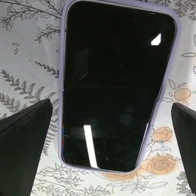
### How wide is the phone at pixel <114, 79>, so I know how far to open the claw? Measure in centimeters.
7.0 cm

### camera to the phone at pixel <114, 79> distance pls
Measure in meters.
0.148 m

